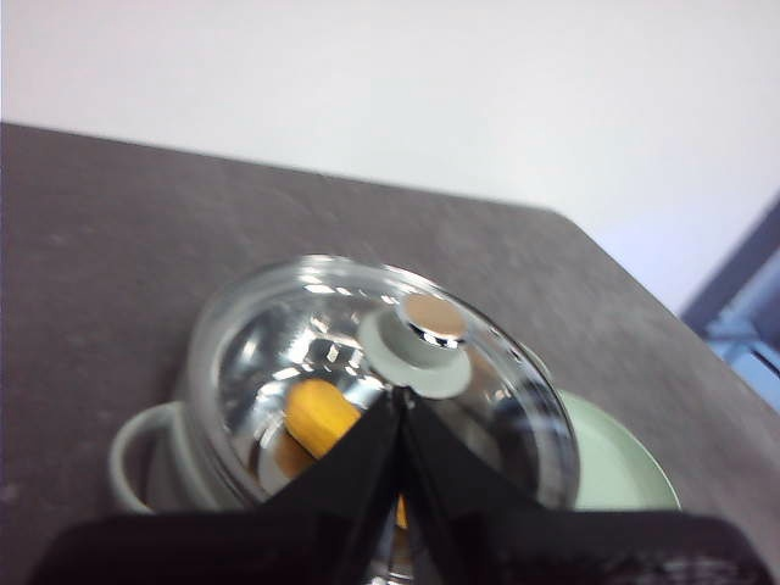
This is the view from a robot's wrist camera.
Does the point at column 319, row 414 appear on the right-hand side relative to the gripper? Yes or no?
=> no
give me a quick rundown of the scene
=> A dark gripper is reaching over a pot on a dark grey-brown tabletop, with a yellow item and a pale piece with a round, copper-toned top visible in the pot area. A light green dish sits partly hidden behind the pot on the right. The background is a plain pale wall, with something dark and blue blurred at the right edge.
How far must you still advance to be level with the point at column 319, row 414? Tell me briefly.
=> Looks like 19.8 centimetres.
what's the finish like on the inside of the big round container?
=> shiny, mirror-like metal
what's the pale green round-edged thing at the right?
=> It looks like a plate or shallow dish, partly hidden from view.
